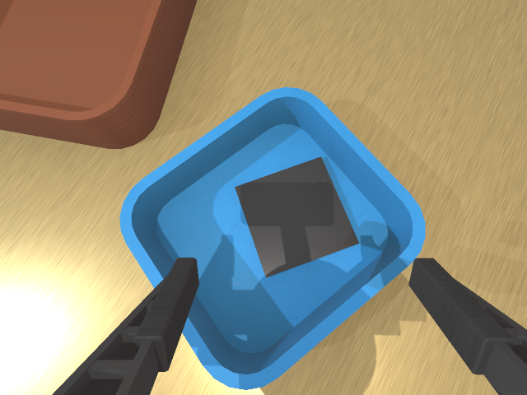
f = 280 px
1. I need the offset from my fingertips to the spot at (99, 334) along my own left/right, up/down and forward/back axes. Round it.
Left: 11 centimeters, down: 8 centimeters and forward: 4 centimeters
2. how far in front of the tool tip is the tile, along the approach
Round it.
7 centimeters
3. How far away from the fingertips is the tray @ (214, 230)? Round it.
9 centimeters
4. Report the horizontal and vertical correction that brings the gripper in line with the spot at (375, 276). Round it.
Right: 4 centimeters and down: 2 centimeters
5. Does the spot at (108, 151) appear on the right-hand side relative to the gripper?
No
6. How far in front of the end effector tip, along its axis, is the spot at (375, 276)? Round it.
3 centimeters
